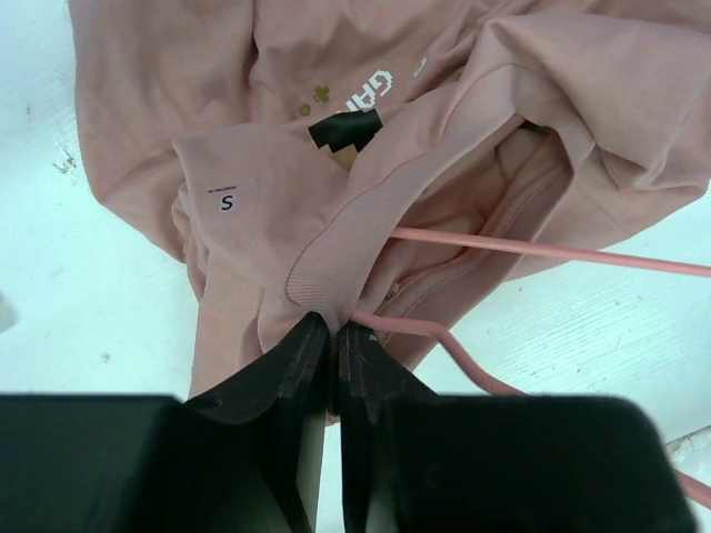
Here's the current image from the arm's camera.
Range to the shirt at (x=444, y=122), in cm?

18.8

Do you think the spot at pixel (x=42, y=93) or the spot at pixel (x=121, y=282) is closer to the camera?

spot at pixel (x=42, y=93)

Check whether the distance from the camera to the spot at pixel (x=682, y=238) exceeds 60cm. Reply YES or NO.

NO

